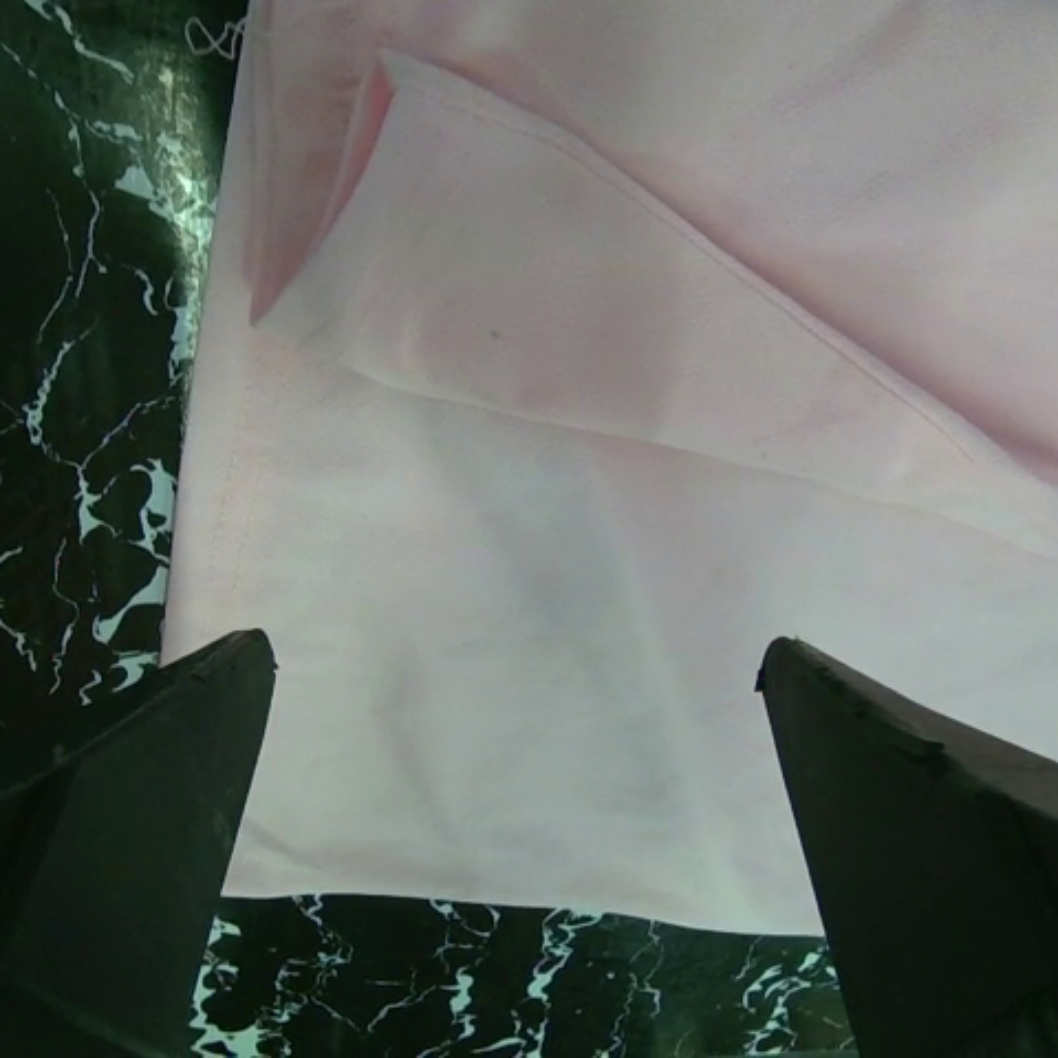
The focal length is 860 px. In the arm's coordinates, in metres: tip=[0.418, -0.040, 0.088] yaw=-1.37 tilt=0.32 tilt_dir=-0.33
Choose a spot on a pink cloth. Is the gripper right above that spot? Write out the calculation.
Pink cloth: at (651, 336)
Going straight down, the gripper lands at: (472, 450)
Error right in the picture ≈ 0.042 m
Error up in the picture ≈ 0.027 m
Picture right, in the arm's axes = (cos(yaw), sin(yaw)) = (cos(-1.37), sin(-1.37)) = (0.199, -0.980)
Picture up, in the arm's axes = (-sin(yaw), cos(yaw)) = (0.980, 0.199)
Move = error right · picture right + error up · picture up = 0.042 · (0.199, -0.980) + 0.027 · (0.980, 0.199) = (0.035, -0.036) m
New position = tip + move = (0.418, -0.040) + (0.035, -0.036) = (0.453, -0.076) m
Distance to move = √(0.035² + (-0.036)²) = 0.050 m
Lined up (within 0.02 m)? 0.050 ≥ 0.02, so no
